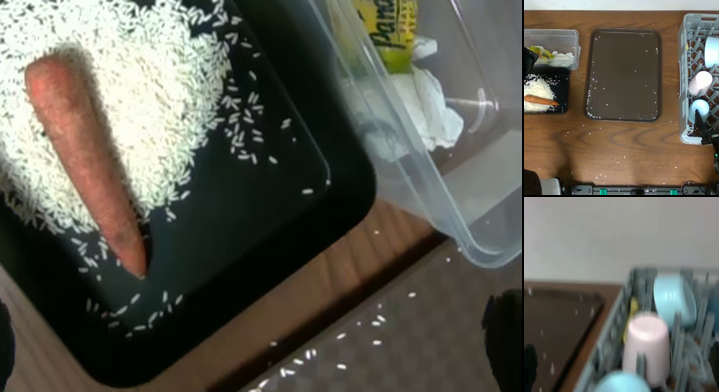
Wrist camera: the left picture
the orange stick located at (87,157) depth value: 26.8 centimetres
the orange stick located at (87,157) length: 12.0 centimetres
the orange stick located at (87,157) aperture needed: 2.4 centimetres
